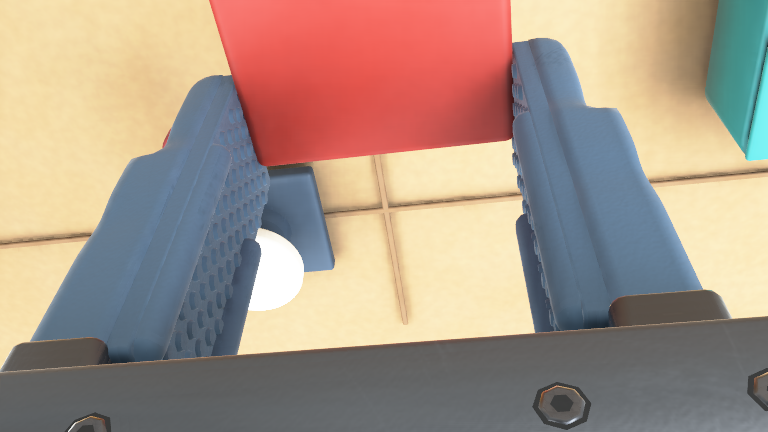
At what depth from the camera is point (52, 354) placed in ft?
0.28

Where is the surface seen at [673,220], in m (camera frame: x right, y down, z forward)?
(0.141, 0.002, 0.344)

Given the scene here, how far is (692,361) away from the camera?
0.06m

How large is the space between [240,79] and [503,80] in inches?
2.02

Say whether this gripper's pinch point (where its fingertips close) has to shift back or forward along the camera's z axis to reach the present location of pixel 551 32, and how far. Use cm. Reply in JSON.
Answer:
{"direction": "forward", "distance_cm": 13.4}

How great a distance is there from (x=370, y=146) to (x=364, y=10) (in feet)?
0.10

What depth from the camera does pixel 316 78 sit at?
138 millimetres

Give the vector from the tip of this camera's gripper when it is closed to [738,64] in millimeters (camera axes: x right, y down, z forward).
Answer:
(129, -34, 105)

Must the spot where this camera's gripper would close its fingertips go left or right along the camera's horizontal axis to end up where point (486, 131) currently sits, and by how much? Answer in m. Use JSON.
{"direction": "right", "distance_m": 0.021}

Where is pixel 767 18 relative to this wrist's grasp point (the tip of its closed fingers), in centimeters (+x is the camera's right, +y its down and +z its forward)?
(12.6, -4.3, 8.0)

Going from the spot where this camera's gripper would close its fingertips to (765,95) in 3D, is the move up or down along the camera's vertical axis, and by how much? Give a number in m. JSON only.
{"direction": "up", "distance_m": 0.020}

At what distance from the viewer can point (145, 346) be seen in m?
0.09

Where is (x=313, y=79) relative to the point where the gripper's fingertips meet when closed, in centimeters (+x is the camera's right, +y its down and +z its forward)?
(-1.3, -0.5, -1.4)

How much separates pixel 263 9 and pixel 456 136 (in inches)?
1.79

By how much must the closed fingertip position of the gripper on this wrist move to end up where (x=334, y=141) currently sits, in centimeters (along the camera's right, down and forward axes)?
(-1.0, 0.6, -0.5)

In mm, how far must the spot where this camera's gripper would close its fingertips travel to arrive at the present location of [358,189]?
186

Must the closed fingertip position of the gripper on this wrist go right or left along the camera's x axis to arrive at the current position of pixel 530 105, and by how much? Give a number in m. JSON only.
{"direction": "right", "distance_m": 0.025}

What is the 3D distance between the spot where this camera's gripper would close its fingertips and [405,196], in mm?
188

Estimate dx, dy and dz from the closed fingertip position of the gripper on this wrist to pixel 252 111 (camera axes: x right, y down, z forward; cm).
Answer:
(-2.6, 0.0, -0.9)

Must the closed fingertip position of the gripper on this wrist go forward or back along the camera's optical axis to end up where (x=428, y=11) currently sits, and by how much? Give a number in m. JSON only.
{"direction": "back", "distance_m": 0.023}
